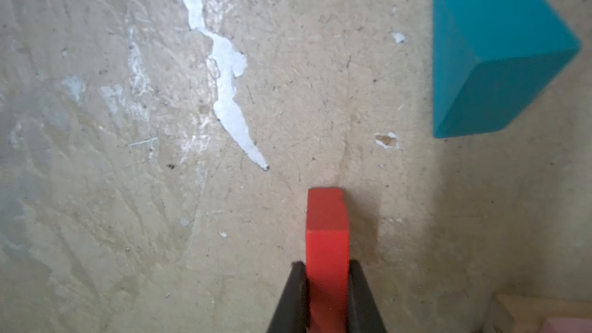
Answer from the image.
Q1. If the arm must stay on the far side of the red block seen at 326,214 from the teal block seen at 504,44, which side of the red block seen at 326,214 should it be on, right or left?
A1. left

Q2. Pushing the red block seen at 326,214 away from the teal block seen at 504,44: right or left, camera view?
A2. left

